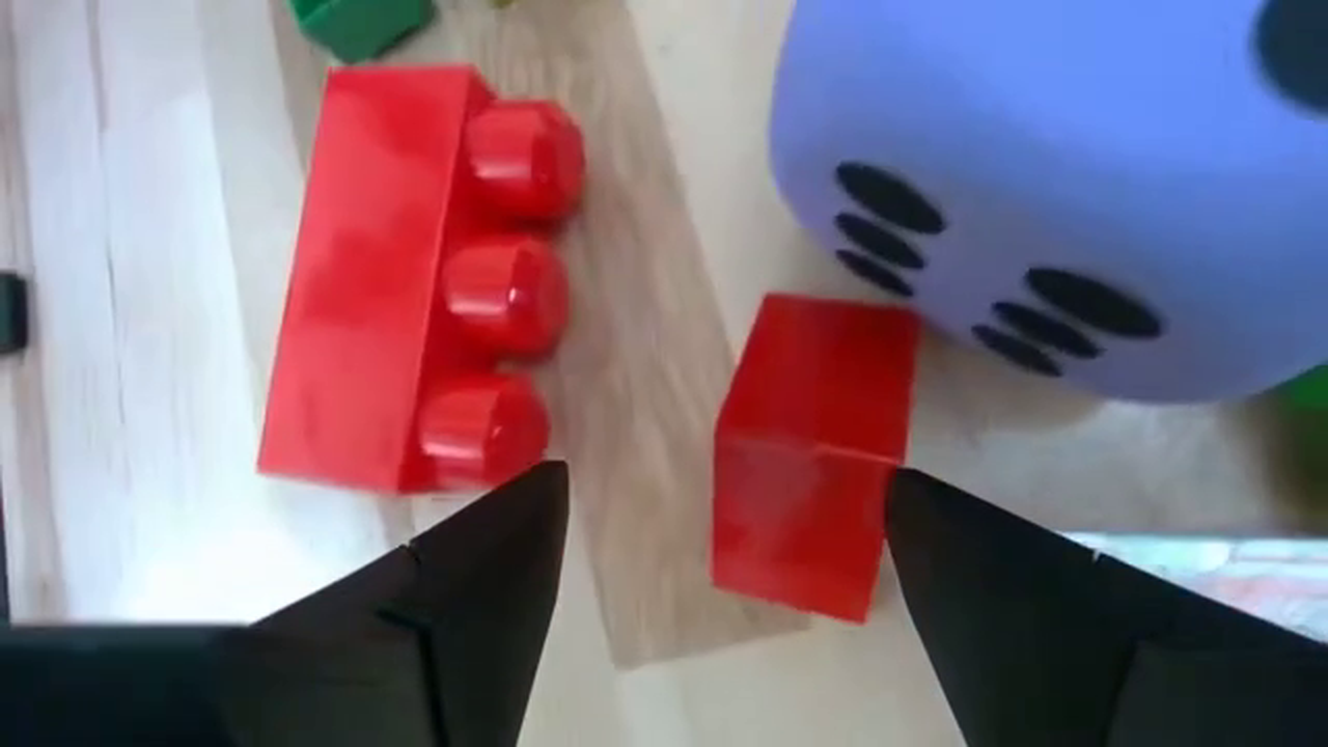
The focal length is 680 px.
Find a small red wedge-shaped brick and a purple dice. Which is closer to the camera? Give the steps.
Small red wedge-shaped brick: at (808, 457), depth ≈ 11.3 cm
Purple dice: at (1059, 187), depth ≈ 7.2 cm
Comparison: 7.2 < 11.3
Closer: purple dice
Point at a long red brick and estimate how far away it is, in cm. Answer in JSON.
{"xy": [405, 312], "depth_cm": 14.4}
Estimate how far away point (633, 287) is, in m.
0.164
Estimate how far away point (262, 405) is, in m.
0.188
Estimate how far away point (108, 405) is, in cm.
20.3
